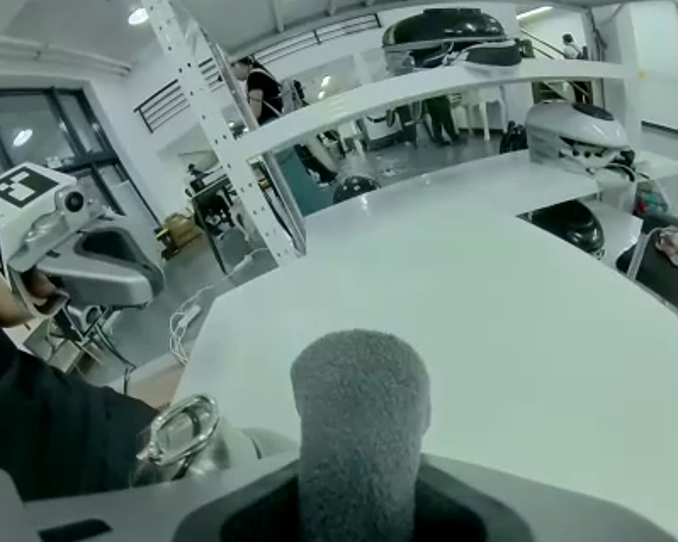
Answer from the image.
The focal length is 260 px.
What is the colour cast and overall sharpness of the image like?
Slightly greenish and a bit soft
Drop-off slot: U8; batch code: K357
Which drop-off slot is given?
The drop-off slot given is U8.
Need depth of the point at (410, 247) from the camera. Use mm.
~421 millimetres
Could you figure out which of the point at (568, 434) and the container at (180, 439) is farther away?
the point at (568, 434)
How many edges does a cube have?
A cube has twelve edges.
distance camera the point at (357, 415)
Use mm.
~63 millimetres
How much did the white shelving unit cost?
The photo gives no way to tell what the shelving cost.
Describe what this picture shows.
A wide-angle view over a white shelf in a bright workshop-like room, with a fuzzy grey gripper finger in front, another handheld device on the left, and people in the background.
